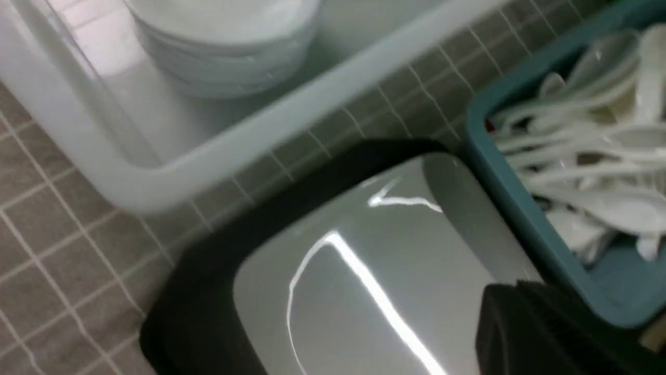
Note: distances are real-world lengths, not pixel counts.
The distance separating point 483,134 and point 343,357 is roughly 20.9 cm.
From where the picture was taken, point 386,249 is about 40.6 cm away.
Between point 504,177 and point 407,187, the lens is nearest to point 504,177.
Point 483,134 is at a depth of 35.3 cm.
